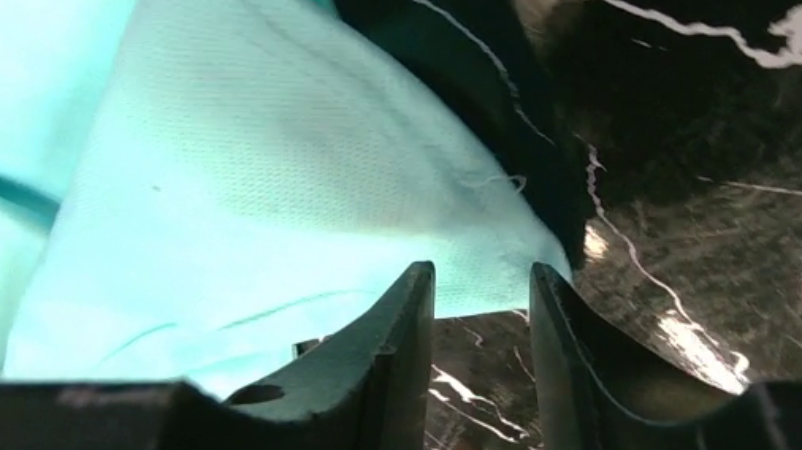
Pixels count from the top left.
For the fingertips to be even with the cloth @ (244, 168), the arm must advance 2 cm.
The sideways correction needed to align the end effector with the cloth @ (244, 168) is 6 cm to the left.
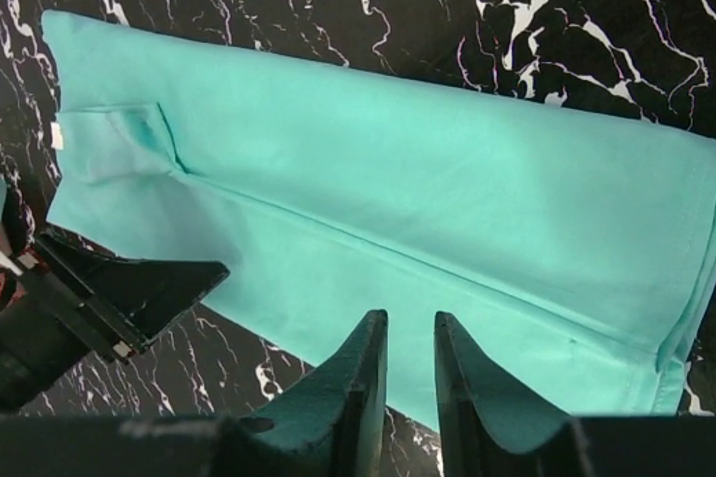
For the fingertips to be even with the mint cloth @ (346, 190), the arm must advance 18 cm.
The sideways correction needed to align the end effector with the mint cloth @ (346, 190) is 4 cm to the left.
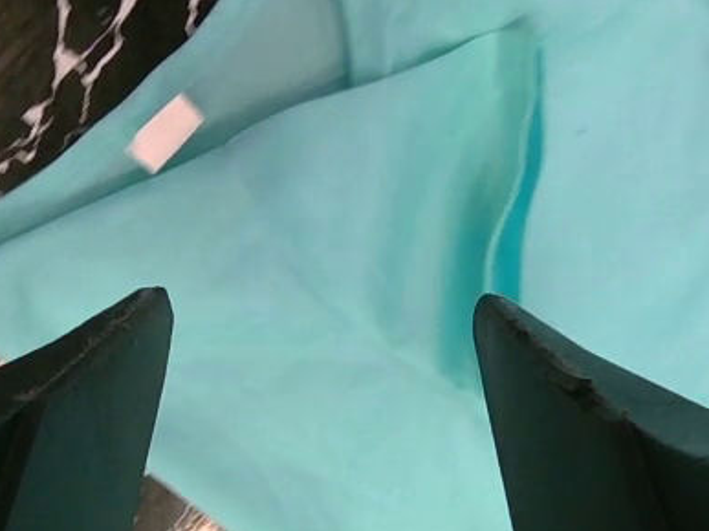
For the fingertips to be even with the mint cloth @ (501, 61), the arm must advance 16 cm.
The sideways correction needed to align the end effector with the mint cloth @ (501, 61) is 7 cm to the right.
